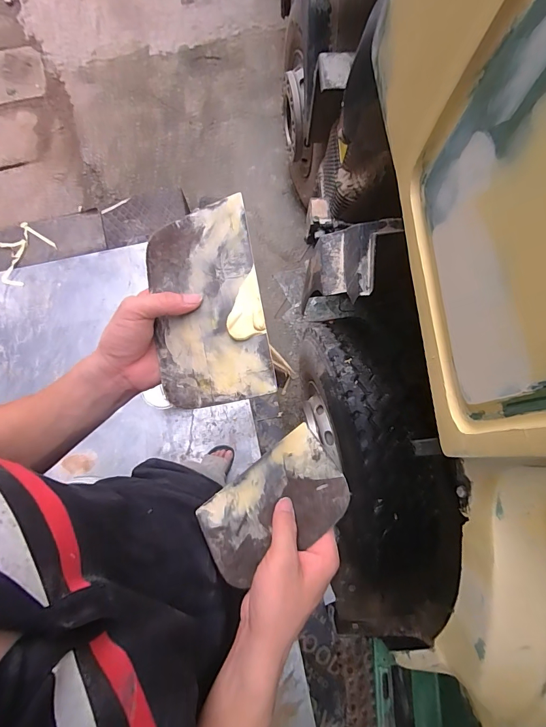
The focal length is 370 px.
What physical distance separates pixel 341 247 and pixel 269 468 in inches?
35.64

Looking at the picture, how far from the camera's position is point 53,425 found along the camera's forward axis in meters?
0.36

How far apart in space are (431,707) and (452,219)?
1.27 meters

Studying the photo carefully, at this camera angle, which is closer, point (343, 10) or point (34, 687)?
point (34, 687)

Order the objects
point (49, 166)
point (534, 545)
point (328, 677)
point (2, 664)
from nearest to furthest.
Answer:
point (2, 664) → point (534, 545) → point (328, 677) → point (49, 166)

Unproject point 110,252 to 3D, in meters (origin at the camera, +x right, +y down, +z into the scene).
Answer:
(-0.649, -0.444, 1.473)

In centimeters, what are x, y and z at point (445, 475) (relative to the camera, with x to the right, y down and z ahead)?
(51.2, 33.2, 109.7)

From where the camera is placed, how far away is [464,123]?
456mm

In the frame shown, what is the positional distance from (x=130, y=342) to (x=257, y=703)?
0.31m

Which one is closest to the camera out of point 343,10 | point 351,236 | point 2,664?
point 2,664

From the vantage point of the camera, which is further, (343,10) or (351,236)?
(343,10)

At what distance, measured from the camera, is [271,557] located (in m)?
0.32

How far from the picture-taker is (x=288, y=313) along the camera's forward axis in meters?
2.21

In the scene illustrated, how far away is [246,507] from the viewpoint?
38.8cm

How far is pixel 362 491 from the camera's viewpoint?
3.812ft

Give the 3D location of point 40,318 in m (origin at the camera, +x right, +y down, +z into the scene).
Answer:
(-0.890, -0.171, 1.414)

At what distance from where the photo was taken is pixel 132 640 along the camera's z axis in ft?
0.81

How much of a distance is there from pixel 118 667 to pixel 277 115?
286.0 centimetres

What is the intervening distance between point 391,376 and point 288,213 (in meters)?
1.54

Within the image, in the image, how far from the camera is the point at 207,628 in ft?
1.15

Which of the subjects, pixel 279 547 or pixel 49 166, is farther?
pixel 49 166

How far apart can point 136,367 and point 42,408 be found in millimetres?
104

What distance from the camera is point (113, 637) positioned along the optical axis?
23.5cm
